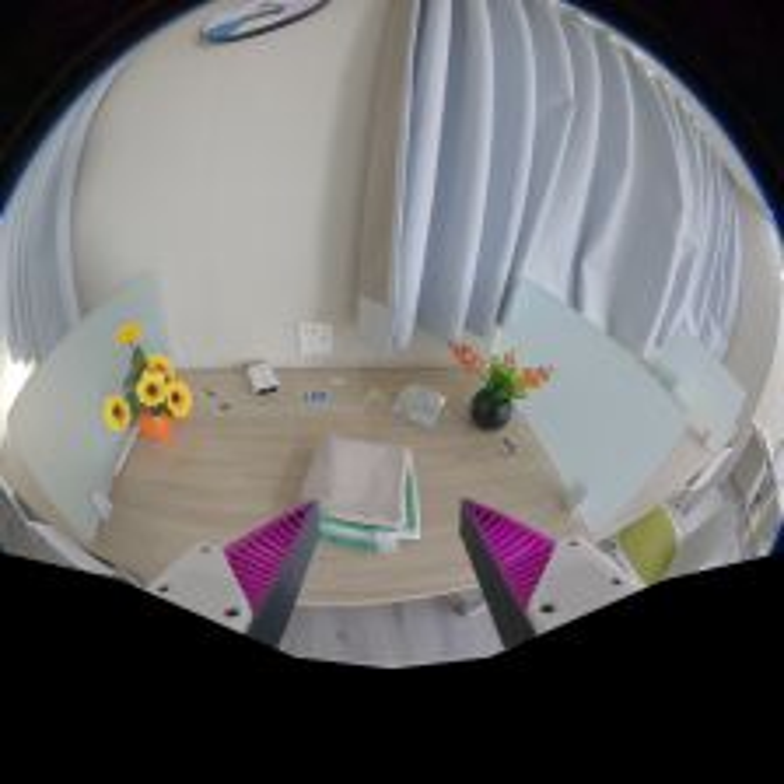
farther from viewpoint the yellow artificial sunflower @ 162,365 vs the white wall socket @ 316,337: the white wall socket
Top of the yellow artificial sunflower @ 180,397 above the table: 5.7 inches
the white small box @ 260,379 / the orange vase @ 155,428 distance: 12.0 inches
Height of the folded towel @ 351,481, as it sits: 1.2 inches
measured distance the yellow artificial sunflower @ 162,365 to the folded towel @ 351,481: 18.1 inches
